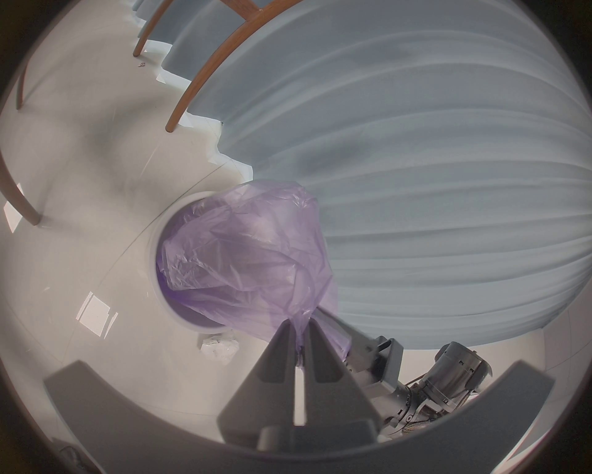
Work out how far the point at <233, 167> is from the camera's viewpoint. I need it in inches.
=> roughly 21.2 inches
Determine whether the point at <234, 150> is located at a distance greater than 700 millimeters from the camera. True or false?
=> false
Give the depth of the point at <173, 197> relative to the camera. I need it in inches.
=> roughly 14.2 inches
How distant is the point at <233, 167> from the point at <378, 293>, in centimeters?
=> roughly 87.9 centimeters
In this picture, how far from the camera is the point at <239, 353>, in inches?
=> roughly 18.6 inches
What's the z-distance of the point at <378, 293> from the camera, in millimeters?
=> roughly 743 millimeters
